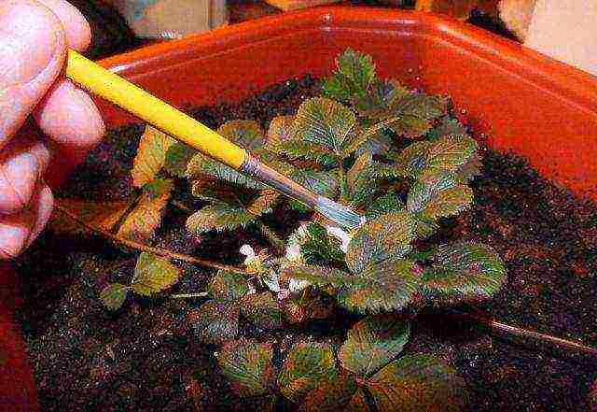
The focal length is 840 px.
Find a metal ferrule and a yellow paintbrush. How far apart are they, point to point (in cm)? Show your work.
Metal ferrule: pixel (277, 181), depth ≈ 23.4 cm
Yellow paintbrush: pixel (195, 134), depth ≈ 21.6 cm
Offset across the image ≈ 2.4 cm
Depth offset = 23.4 − 21.6 = 1.8 cm
Straight-line distance = √(offset across the image² + depth offset²) = √(2.4² + 1.8²) = 3.0 cm
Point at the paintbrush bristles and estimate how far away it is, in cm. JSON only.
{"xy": [338, 213], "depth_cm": 24.1}
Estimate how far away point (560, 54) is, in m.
0.317
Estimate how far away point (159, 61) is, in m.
0.332
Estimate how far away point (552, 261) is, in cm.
28.0
